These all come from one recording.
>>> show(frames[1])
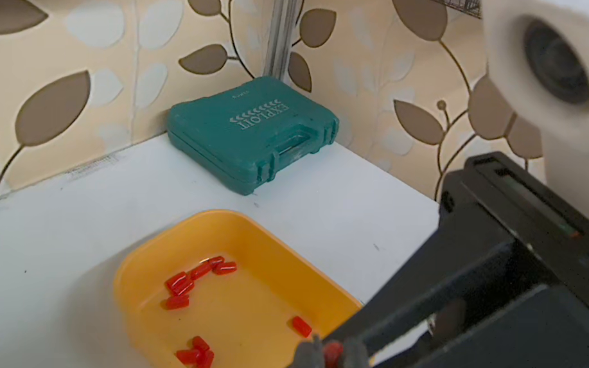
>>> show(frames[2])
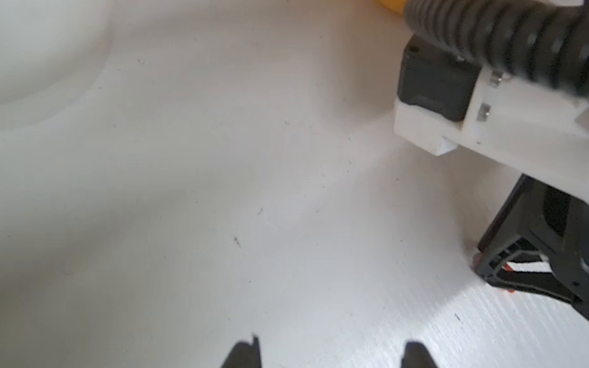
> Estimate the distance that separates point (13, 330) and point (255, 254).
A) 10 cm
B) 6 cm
A
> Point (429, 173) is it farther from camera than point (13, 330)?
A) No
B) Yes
B
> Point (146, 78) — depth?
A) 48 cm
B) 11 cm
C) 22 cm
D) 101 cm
C
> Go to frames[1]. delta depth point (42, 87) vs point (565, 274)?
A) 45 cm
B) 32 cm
A
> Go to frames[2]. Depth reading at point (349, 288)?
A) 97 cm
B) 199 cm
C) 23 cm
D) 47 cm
C
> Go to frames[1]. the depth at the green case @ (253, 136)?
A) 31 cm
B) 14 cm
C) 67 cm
C
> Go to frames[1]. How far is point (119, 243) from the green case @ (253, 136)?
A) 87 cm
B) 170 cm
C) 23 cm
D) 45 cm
C
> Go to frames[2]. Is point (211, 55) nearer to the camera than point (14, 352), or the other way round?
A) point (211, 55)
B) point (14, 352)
B
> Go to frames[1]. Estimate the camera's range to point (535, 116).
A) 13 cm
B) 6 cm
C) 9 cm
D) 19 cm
C
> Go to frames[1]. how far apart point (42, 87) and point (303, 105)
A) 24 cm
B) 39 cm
B
